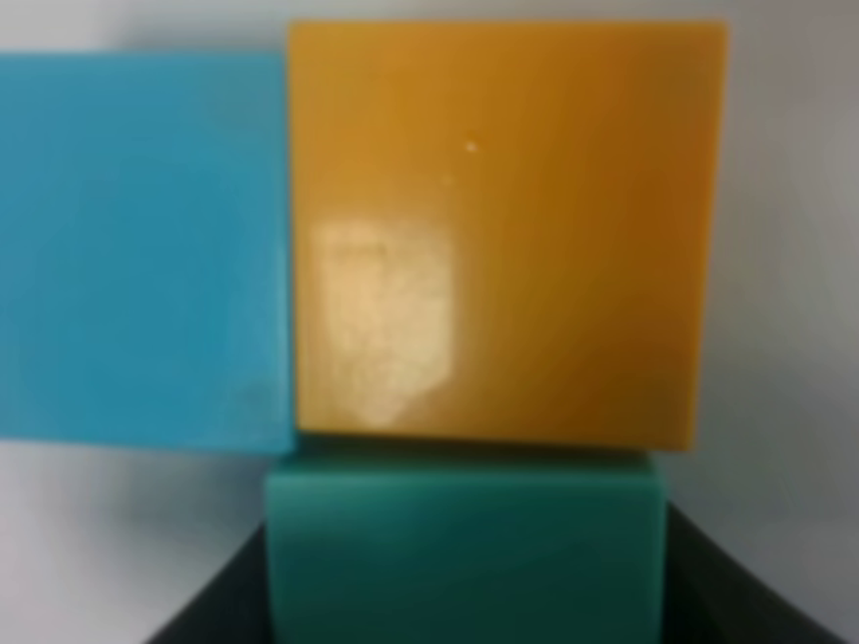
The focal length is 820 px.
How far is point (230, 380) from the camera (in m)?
0.081
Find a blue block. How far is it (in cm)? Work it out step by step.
Position in the image: (140, 248)
Endpoints: (146, 55), (146, 446)
Size in pixels = 446 − 55 = 391 px
Physical size ≈ 3.8 cm
Distance = focal length × physical size ÷ size in pixels = 820 × 3.8 ÷ 391 = 8.0 cm
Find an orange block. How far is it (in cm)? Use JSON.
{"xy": [497, 230], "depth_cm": 7.6}
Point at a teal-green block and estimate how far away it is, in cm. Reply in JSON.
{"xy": [463, 545], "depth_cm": 8.3}
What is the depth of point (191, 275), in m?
0.081
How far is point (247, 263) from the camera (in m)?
0.080
